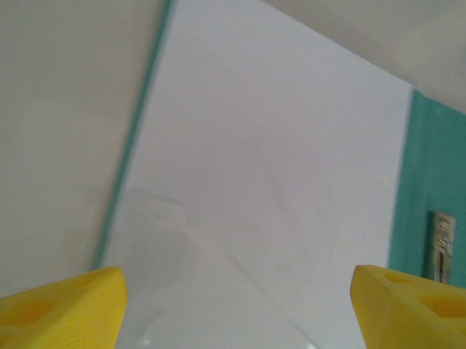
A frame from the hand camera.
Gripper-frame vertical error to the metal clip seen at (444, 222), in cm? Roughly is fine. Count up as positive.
-8
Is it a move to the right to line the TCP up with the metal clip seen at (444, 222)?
yes
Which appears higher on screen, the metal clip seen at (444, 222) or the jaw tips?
the metal clip seen at (444, 222)
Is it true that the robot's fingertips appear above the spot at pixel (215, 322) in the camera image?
yes
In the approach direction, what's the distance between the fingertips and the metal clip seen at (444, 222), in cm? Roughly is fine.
14
